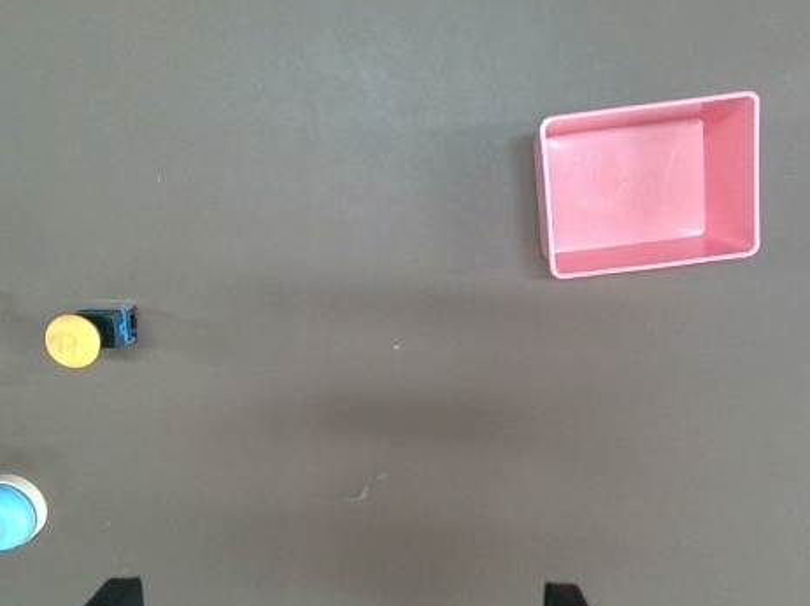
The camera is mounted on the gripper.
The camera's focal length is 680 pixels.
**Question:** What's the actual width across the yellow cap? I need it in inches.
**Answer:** 1.6 inches.

